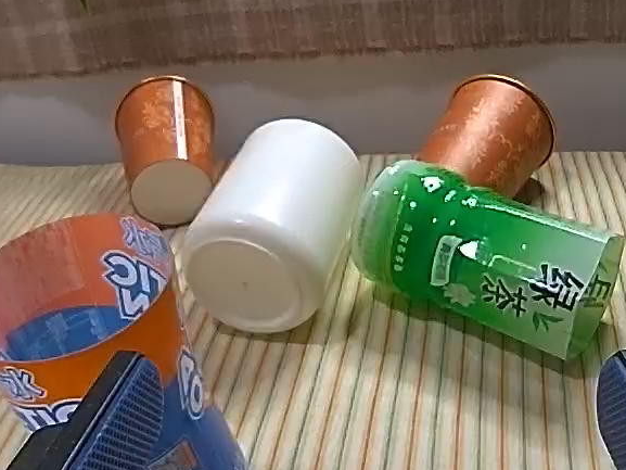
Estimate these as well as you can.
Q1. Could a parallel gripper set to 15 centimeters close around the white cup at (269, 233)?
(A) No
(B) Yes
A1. B

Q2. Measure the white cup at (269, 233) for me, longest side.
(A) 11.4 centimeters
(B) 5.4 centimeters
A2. A

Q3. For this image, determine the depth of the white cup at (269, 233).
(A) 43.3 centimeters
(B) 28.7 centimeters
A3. B

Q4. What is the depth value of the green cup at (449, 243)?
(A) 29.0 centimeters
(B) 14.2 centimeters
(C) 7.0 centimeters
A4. A

